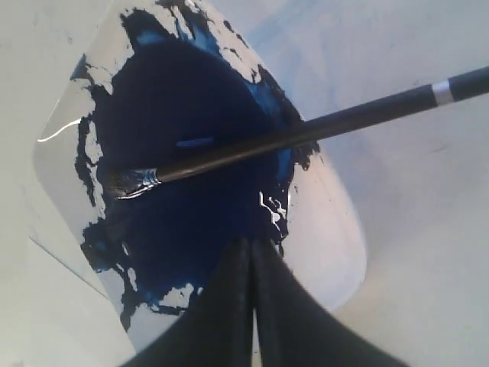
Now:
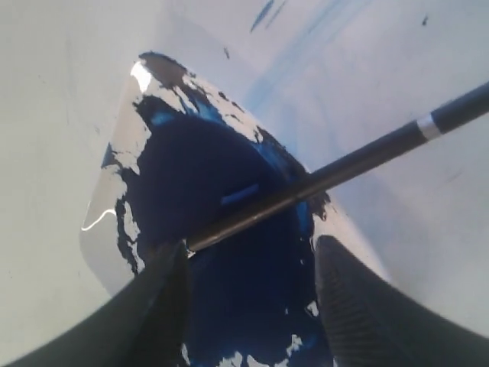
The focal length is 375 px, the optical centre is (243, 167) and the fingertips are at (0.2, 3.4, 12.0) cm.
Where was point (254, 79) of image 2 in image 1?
[262, 15]
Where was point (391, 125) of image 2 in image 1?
[393, 88]
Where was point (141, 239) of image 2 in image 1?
[103, 163]
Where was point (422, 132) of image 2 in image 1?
[435, 97]
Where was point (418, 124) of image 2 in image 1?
[433, 88]
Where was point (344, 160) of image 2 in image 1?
[343, 113]
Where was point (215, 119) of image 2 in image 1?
[211, 50]
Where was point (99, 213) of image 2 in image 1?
[59, 127]
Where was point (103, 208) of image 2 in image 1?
[64, 122]
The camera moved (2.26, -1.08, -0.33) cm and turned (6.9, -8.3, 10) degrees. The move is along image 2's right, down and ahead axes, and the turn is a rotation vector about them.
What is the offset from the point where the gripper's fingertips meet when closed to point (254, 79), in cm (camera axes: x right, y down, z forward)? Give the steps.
Same point in image 1: (262, 15)
Lens distortion: small
Corrected for the turn = (262, 15) rotated by (-6.9, 8.3, -10) degrees = (293, 58)
Disparity in x = 293 − 254 = 39 px
Pixels from centre = 293 − 243 = 50 px
Depth = (focal length × move right − pixels from centre × move ahead) / disparity = (375 × 2.26 − 50 × (-0.33)) / 39 = (847.5 − (-16.5)) / 39 = 864 / 39 = 22.2 cm
Right of the camera = (x − centre x) × depth / focal length = (254 − 243) × 22.2 / 375 = 0.7 cm
Down from the camera = (y − centre y) × depth / focal length = (79 − 167) × 22.2 / 375 = -5.2 cm
From the fingertips = (right, down, depth) − fingertips = (0.7, -5.2, 22.2) − (0.2, 3.4, 12.0) = (0.5, -8.6, 10.2) cm
Is that point where the fingertips would close? no
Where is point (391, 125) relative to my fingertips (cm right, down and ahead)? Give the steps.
Same point in image 1: (393, 88)
Lens distortion: small
Corrected for the turn = (393, 88) rotated by (-6.9, 8.3, -10) degrees = (442, 100)
Disparity in x = 442 − 391 = 51 px
Pixels from centre = 442 − 243 = 199 px
Depth = (focal length × move right − pixels from centre × move ahead) / disparity = (375 × 2.26 − 199 × (-0.33)) / 51 = (847.5 − (-65.67)) / 51 = 913.17 / 51 = 17.9 cm
Right of the camera = (x − centre x) × depth / focal length = (391 − 243) × 17.9 / 375 = 7.1 cm
Down from the camera = (y − centre y) × depth / focal length = (125 − 167) × 17.9 / 375 = -2.0 cm
From the fingertips = (right, down, depth) − fingertips = (7.1, -2.0, 17.9) − (0.2, 3.4, 12.0) = (6.9, -5.4, 5.9) cm
Is that point where the fingertips would close? no
